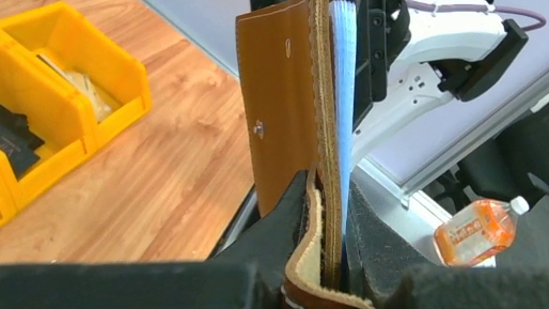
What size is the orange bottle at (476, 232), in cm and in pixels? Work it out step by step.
Actual size ≈ 19.7 cm
Edge pixels: (440, 253), (526, 204)
Size in the image = √((526 − 440)² + (253 − 204)²) = 99 px
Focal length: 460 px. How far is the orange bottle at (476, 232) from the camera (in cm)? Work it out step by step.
Depth = focal length × actual size / size in the image = 460 × 19.7 / 99 = 91.5 cm
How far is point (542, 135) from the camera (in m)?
2.655
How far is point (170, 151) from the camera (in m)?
0.678
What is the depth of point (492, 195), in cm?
240.2
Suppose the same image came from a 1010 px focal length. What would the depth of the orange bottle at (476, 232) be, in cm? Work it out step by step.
Depth = focal length × actual size / size in the image = 1010 × 19.7 / 99 = 201.0 cm
